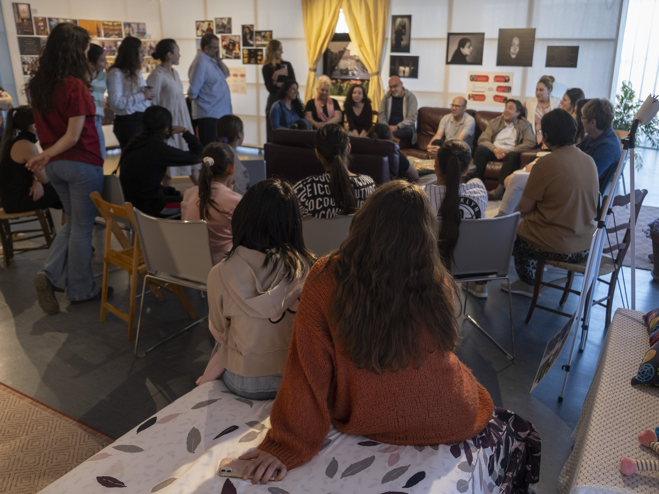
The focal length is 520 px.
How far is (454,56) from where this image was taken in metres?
7.50

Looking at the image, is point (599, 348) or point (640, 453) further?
point (599, 348)

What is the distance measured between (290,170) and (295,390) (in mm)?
4127

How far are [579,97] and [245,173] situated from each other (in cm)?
383

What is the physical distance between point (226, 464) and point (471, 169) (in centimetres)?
512

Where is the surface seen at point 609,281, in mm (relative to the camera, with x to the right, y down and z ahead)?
(2068, 256, 3835)

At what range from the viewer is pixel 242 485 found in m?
1.37

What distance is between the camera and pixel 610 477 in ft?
4.96

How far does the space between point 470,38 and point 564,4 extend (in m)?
1.25

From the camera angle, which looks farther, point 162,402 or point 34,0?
point 34,0

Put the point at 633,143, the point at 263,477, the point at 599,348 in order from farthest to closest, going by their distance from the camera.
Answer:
the point at 599,348 → the point at 633,143 → the point at 263,477

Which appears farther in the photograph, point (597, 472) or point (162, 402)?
point (162, 402)

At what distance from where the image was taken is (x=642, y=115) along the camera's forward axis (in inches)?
96.4

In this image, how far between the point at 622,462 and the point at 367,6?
782 centimetres

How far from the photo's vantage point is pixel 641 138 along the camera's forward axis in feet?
31.0

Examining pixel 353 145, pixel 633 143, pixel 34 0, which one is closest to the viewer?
pixel 633 143

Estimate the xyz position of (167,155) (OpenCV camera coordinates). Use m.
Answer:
(-1.09, -0.62, 3.53)

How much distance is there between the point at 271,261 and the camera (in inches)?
72.7

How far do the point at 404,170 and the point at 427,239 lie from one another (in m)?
3.86

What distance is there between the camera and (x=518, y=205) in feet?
10.8

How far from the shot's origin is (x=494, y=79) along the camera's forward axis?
725 cm

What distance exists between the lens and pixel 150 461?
4.86 ft

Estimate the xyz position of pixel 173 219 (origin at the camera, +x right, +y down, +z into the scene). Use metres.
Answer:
(-1.11, -0.20, 3.73)
